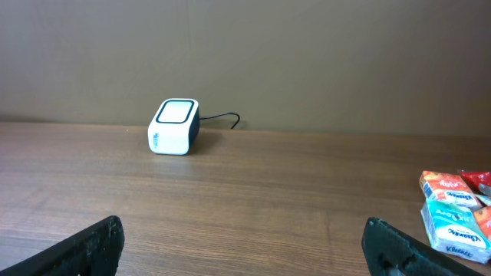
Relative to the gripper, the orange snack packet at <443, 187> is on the right.
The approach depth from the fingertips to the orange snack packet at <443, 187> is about 23.1cm.
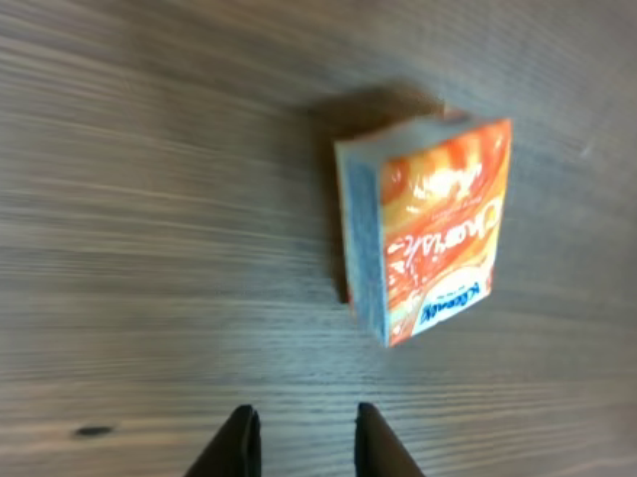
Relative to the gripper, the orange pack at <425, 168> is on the right.
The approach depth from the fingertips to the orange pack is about 5.5cm.
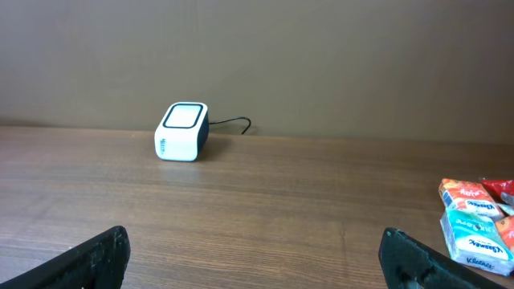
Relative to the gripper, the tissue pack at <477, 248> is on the right.
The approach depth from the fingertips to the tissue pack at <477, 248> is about 14.1cm.
